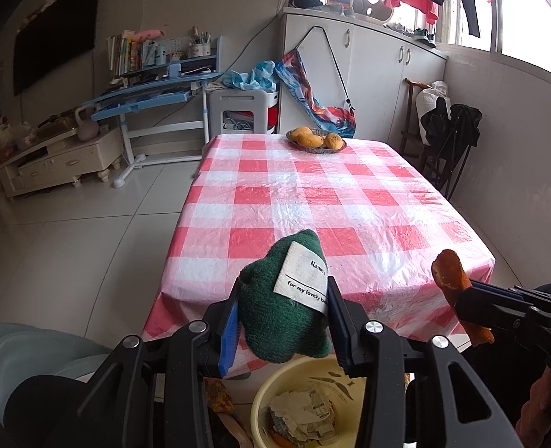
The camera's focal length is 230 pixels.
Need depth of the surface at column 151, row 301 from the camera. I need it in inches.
25.9 in.
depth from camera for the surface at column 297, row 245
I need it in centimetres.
11.2 cm.
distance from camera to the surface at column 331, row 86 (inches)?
46.2 in.
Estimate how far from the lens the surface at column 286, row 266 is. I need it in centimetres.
10.3 cm.
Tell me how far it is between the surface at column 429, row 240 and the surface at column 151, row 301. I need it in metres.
0.780 m.
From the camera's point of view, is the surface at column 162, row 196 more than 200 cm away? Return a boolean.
False
